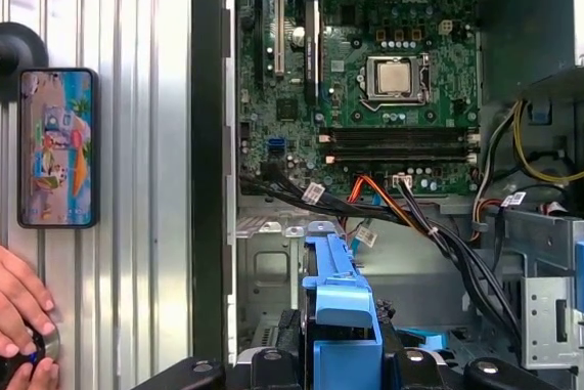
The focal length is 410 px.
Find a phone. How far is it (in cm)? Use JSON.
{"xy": [57, 97], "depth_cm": 41.2}
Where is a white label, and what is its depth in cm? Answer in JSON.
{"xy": [314, 191], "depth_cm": 33.8}
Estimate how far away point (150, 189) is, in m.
0.425
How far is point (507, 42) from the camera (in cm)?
37.0
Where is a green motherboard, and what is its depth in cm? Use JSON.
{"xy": [389, 106], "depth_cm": 41.2}
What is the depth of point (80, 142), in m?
0.413
